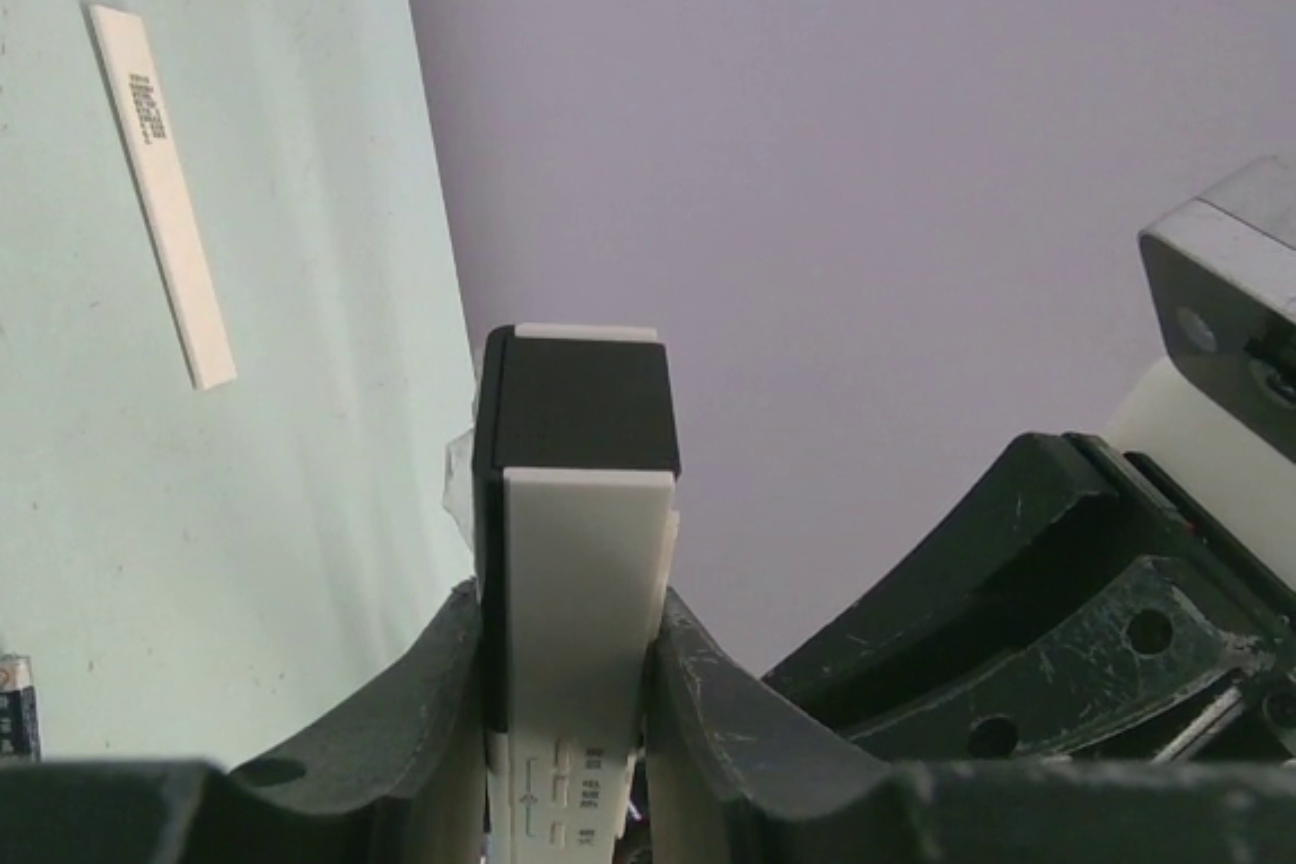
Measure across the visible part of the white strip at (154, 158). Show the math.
Real size ≈ 15.1 cm
Opposite edges: (114, 9), (216, 383)
Size in the image = √((216 - 114)² + (383 - 9)²) = 388 px
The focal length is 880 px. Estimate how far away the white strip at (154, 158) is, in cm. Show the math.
Distance = focal length × real size / size in the image = 880 × 15.1 / 388 = 34.2 cm
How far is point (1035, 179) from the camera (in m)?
0.72
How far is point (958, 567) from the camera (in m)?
0.18
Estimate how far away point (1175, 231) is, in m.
0.16
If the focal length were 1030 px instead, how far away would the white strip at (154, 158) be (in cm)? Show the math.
Distance = focal length × real size / size in the image = 1030 × 15.1 / 388 = 40.1 cm
